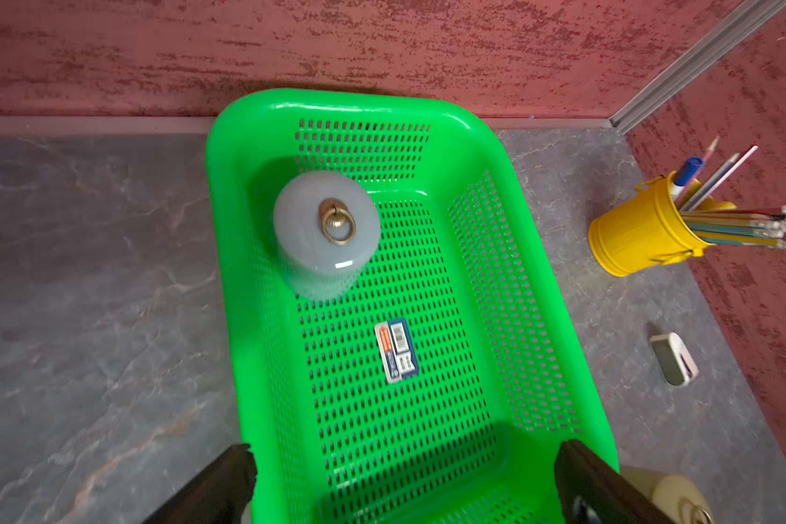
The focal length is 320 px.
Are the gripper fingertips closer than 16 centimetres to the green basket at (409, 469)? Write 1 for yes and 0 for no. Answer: 0
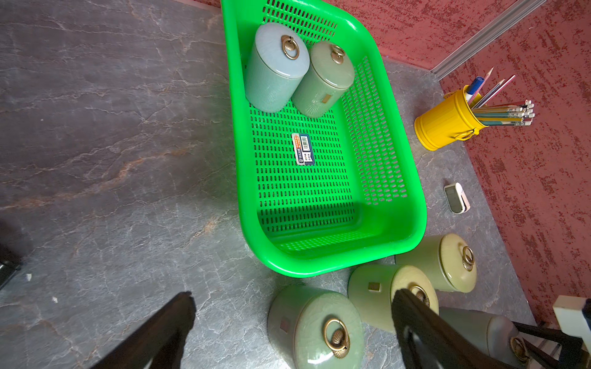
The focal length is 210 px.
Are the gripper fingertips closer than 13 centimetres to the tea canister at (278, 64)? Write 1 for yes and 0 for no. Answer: 0
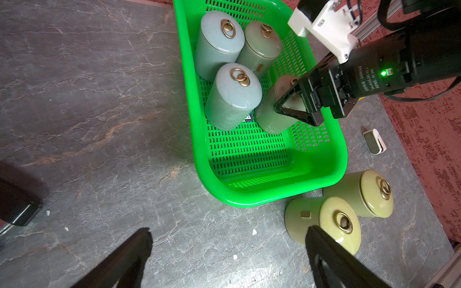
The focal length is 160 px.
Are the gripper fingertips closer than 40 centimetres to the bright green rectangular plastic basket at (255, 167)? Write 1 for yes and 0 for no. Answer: 1
